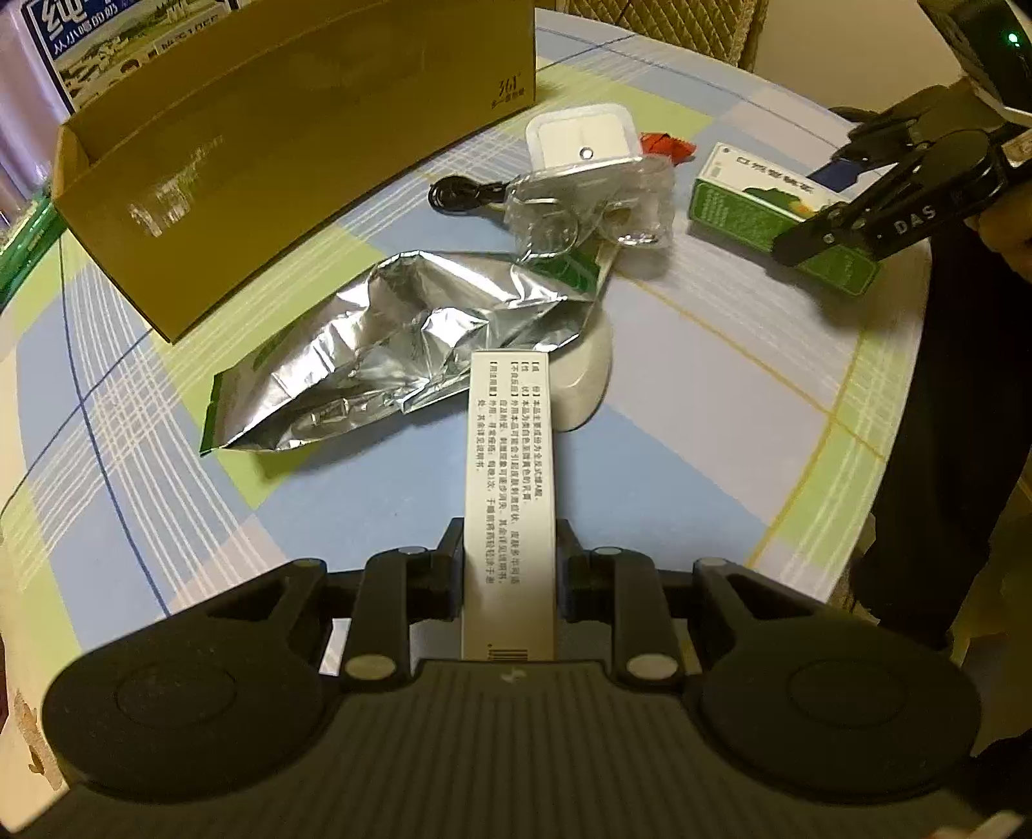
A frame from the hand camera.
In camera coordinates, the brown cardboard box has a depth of 19.6 centimetres.
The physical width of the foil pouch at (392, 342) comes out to 6.1 centimetres.
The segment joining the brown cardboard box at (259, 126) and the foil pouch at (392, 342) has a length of 15.1 centimetres.
